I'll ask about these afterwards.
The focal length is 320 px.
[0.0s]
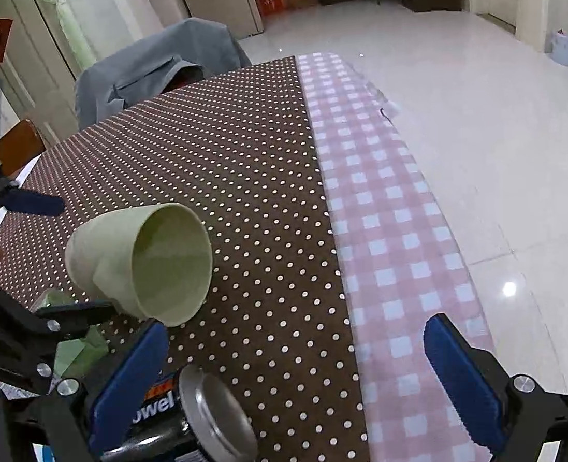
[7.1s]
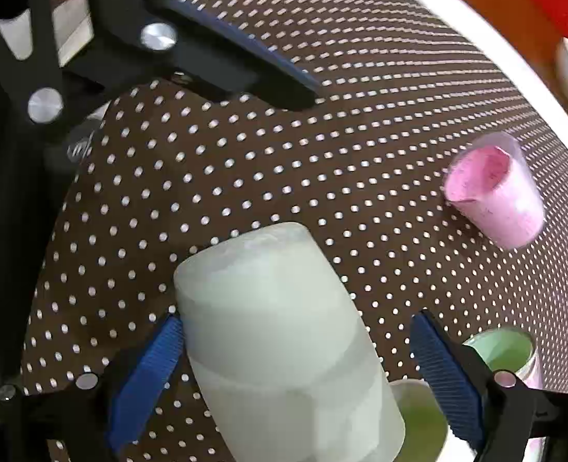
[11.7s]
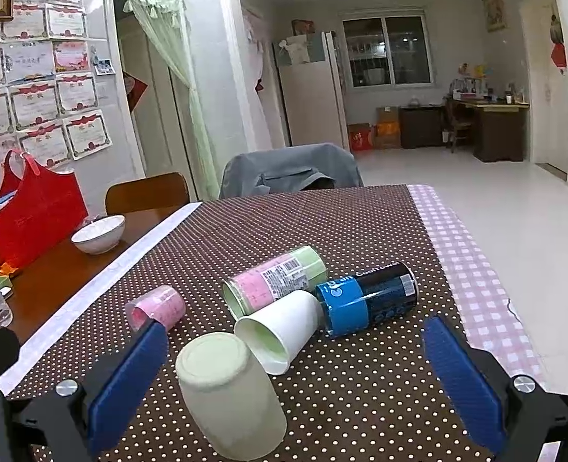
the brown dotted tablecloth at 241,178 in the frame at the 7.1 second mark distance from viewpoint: 0.162m
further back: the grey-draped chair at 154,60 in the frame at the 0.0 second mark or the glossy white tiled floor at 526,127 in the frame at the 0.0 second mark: the glossy white tiled floor
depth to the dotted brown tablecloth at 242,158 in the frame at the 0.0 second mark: 0.320m
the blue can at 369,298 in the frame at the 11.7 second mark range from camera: 0.333m
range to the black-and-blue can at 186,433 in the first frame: 0.108m
